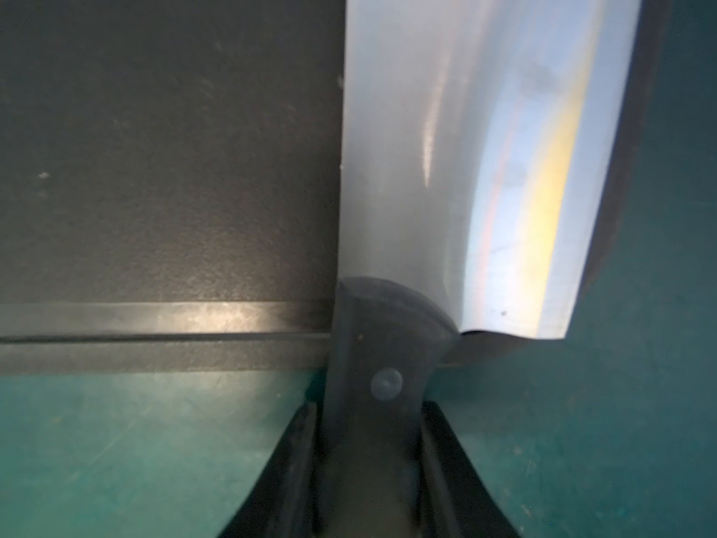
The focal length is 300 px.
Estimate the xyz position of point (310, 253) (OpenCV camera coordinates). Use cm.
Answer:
(-1.3, -0.4, 8.2)

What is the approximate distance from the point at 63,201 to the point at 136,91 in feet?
0.105

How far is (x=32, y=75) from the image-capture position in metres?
0.066

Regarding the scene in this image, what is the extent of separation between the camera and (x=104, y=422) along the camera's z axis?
0.300 ft

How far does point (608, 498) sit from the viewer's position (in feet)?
0.382

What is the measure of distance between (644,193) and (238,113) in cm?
11.2

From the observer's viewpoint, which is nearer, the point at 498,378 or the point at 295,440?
the point at 295,440

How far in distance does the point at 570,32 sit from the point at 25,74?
12.5cm

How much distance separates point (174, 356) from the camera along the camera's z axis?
0.286 feet

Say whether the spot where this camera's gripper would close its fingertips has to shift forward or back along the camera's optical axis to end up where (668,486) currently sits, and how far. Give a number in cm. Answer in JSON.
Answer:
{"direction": "forward", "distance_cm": 2.2}

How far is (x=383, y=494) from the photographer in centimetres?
7.7

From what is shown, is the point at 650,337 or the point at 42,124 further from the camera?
the point at 650,337

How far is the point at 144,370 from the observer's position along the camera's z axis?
3.46 inches

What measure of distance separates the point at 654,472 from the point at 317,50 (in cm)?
17.4

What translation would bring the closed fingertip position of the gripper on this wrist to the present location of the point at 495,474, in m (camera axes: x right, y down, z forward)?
(0.045, 0.019, 0.014)

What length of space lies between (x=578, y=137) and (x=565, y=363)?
6.4cm

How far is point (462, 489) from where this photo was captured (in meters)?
0.064

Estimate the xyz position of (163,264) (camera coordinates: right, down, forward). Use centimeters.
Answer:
(-5.2, -0.1, 8.0)

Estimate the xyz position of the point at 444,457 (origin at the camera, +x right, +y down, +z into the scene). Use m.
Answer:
(0.020, 0.042, 0.073)

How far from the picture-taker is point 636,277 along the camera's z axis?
0.304 feet

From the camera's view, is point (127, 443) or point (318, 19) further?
point (127, 443)

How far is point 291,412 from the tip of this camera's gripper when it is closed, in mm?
26

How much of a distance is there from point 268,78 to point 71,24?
43mm

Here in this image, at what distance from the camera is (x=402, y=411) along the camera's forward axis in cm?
7.6

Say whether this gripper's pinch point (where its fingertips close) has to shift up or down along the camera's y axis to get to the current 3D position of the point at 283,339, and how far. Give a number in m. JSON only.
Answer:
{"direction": "up", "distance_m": 0.030}
